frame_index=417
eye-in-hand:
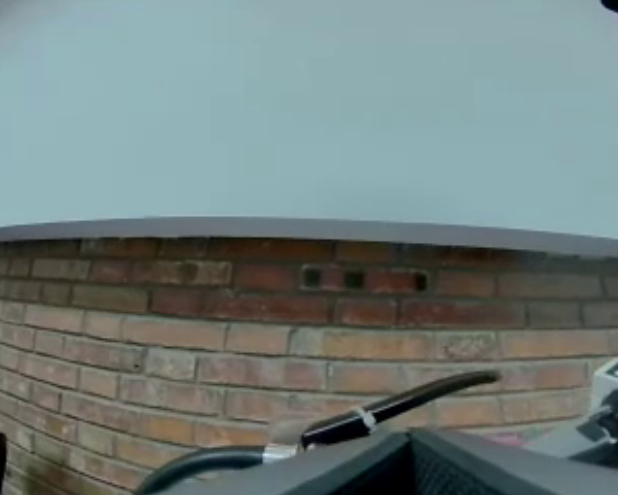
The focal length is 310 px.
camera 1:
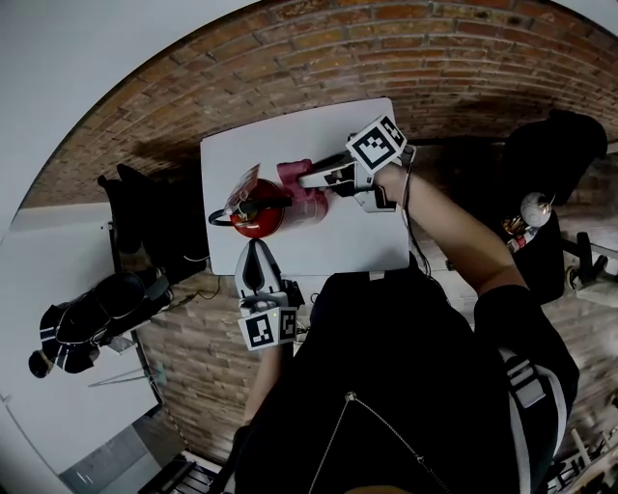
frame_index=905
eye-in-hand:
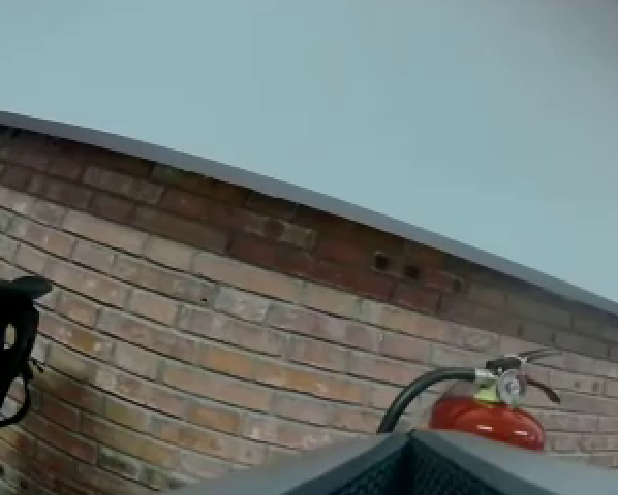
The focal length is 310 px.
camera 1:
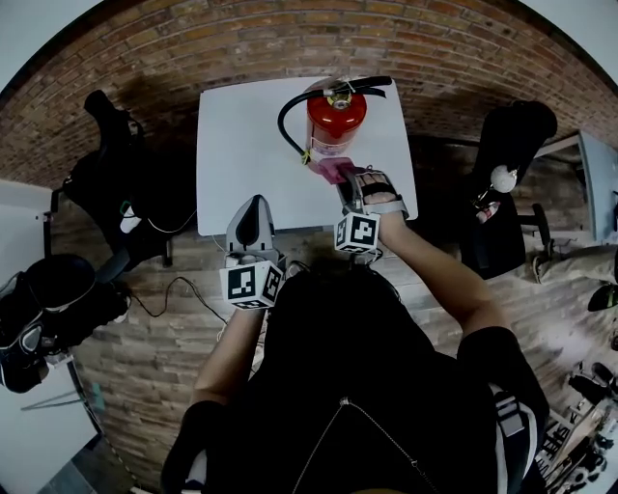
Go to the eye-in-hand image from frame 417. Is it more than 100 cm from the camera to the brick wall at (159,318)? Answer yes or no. no
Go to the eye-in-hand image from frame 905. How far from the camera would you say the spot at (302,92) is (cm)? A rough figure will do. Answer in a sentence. The range from the camera to the spot at (302,92) is 61 cm.
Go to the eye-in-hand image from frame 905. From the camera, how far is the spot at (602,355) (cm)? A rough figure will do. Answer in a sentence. The spot at (602,355) has a depth from the camera of 62 cm.
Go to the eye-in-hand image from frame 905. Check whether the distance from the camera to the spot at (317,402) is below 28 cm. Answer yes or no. no
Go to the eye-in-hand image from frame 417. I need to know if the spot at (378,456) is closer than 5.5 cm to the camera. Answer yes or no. no
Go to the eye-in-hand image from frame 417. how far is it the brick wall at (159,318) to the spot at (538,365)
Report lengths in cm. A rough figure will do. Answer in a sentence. Measured in 3D, the distance from the brick wall at (159,318) to the spot at (538,365) is 72 cm.
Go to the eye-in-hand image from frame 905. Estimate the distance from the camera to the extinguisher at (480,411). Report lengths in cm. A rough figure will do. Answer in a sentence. The extinguisher at (480,411) has a depth from the camera of 25 cm.
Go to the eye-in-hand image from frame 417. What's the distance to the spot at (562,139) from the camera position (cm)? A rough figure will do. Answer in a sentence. The z-distance from the camera to the spot at (562,139) is 41 cm.
